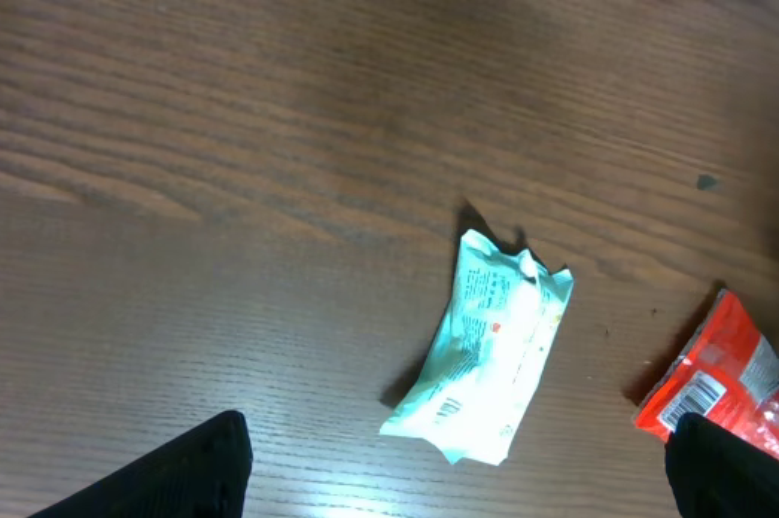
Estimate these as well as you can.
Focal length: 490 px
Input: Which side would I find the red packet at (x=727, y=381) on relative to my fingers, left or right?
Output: Right, judging by the image.
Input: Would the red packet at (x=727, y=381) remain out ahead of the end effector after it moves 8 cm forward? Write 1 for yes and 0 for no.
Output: 1
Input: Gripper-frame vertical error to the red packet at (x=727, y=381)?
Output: Move the gripper 13.0 cm down.
